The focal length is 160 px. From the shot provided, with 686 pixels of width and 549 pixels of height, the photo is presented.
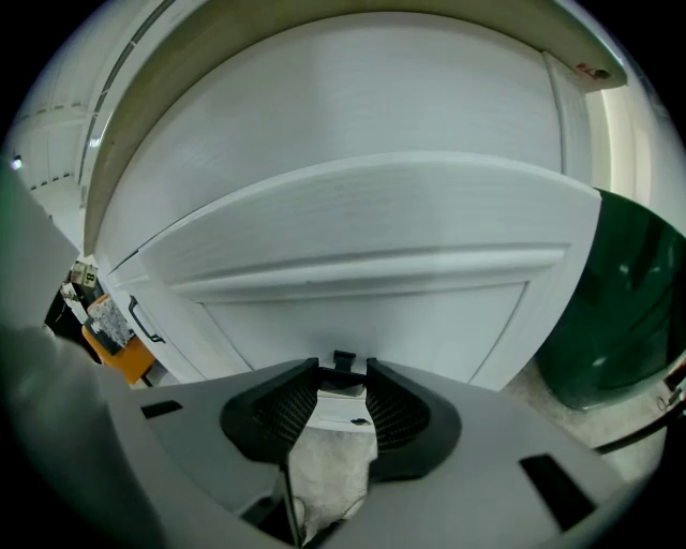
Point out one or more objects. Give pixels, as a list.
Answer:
- black handle (138, 321)
- dark green bin (631, 312)

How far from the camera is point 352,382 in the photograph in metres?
0.098
